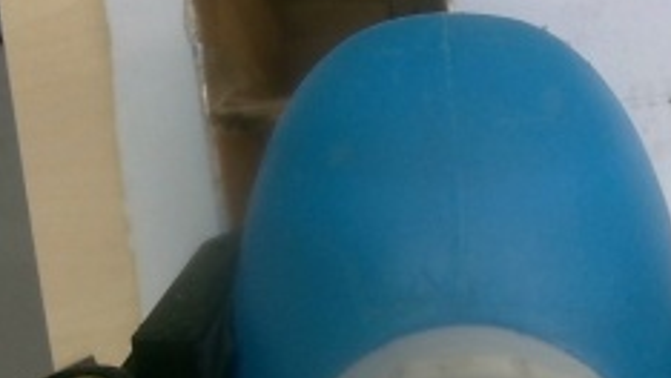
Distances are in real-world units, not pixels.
direct distance the spot at (551, 236)–the spot at (196, 313) = 44 millimeters
sensor-to-spot at (331, 193) distance = 78 millimeters
depth separation the blue bottle at (457, 244) to the spot at (253, 110) = 203 millimeters
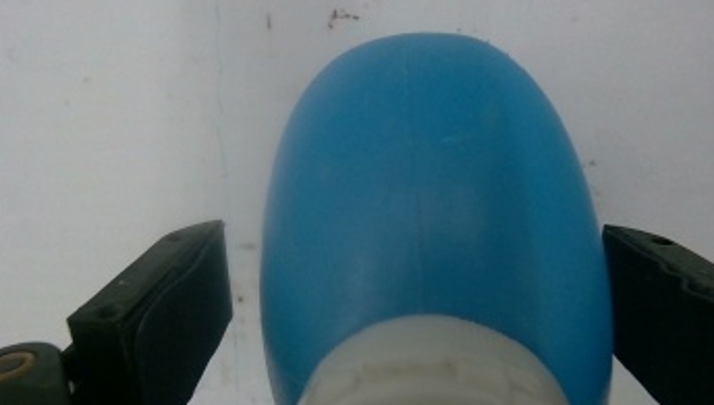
direct distance the spot at (414, 198)–the blue bottle at (432, 214) = 4 millimeters
sensor-to-blue bottle at (432, 214) distance = 75 millimeters
depth separation the spot at (600, 356) to the spot at (81, 283) = 186 millimeters
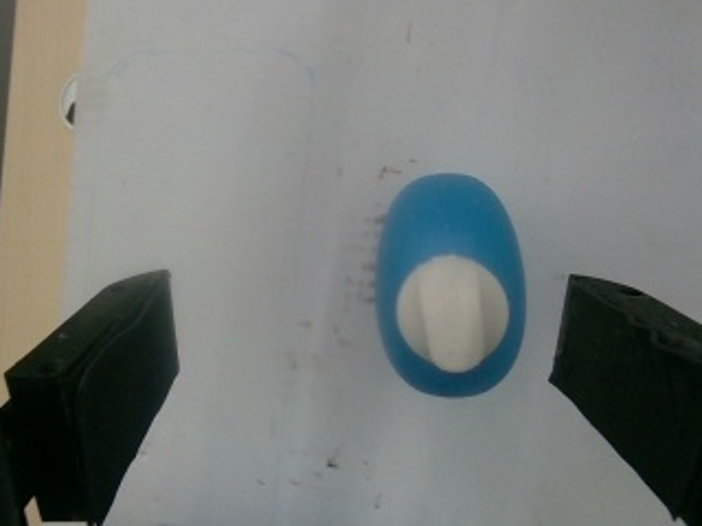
direct distance the spot at (44, 69)–the bottle at (448, 226) = 426 millimeters
sensor-to-spot at (207, 42) distance = 359 millimeters
depth separation the bottle at (448, 226) to the spot at (130, 49) = 206 millimeters
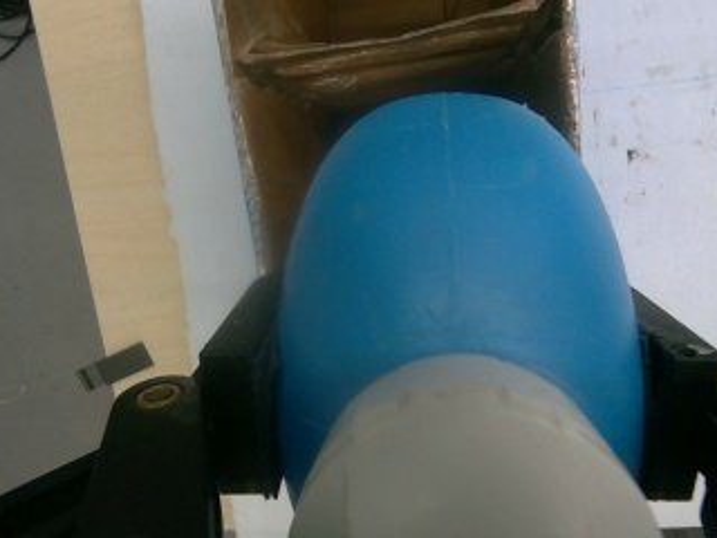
direct distance the blue bottle at (453, 279)–the spot at (97, 355) = 1219 millimeters
sensor-to-spot at (276, 175) distance = 175 millimeters
depth separation the blue bottle at (453, 279) to the spot at (657, 146) = 215 millimeters
